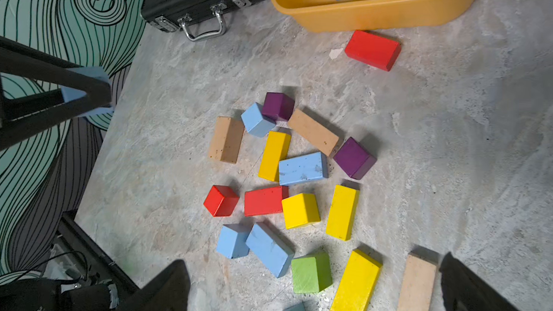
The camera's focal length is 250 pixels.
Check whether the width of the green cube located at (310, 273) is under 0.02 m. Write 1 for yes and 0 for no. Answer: 0
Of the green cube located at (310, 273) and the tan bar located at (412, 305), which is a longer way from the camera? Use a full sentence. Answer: Between the green cube located at (310, 273) and the tan bar located at (412, 305), the more distant from the lens is the green cube.
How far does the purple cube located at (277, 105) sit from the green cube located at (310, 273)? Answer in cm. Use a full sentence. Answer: Going straight from the green cube located at (310, 273) to the purple cube located at (277, 105) covers 18.4 cm.
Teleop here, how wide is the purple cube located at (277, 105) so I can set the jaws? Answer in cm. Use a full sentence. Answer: The breadth of the purple cube located at (277, 105) is about 3.9 cm.
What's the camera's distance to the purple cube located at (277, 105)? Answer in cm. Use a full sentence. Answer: The purple cube located at (277, 105) appears at a camera distance of 32.9 cm.
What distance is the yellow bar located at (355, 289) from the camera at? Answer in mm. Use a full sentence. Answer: The range from the camera to the yellow bar located at (355, 289) is 243 mm.
